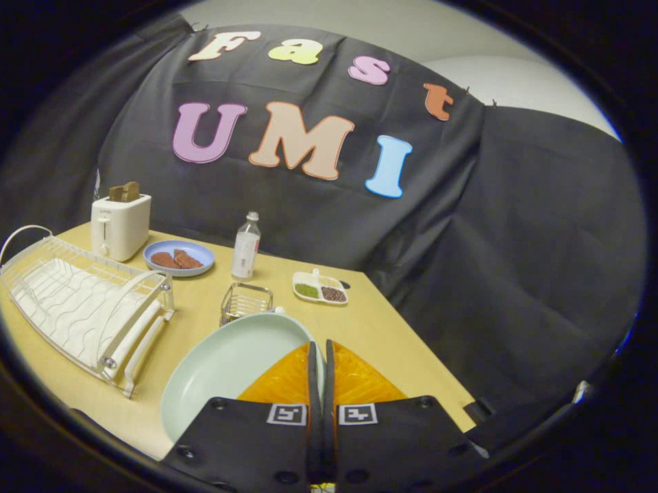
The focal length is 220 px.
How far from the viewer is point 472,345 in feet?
2.43

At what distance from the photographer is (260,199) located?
0.83 m

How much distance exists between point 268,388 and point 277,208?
83.6 cm

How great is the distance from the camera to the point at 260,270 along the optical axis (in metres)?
0.70

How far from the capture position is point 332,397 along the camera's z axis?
7.3 cm

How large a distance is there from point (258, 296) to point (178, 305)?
0.699 ft

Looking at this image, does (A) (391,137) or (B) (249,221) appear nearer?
(B) (249,221)

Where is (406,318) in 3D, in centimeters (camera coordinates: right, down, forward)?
(43.0, 44.7, 112.5)

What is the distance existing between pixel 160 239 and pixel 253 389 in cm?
84.3

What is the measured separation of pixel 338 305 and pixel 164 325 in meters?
0.46

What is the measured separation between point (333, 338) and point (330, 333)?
0.02 meters

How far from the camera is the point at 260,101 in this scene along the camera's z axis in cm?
70.1

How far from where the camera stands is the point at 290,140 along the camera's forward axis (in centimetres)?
78.7

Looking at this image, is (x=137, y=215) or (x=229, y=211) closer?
(x=137, y=215)

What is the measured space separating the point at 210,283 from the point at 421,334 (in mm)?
1009

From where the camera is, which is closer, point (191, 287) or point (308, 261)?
point (191, 287)

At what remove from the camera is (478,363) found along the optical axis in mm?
669

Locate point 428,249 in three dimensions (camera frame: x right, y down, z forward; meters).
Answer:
(0.508, 0.014, 1.068)

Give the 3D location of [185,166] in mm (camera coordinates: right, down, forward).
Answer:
(-575, -382, 718)

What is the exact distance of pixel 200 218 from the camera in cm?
80.2

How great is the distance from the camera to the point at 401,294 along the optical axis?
112.9cm
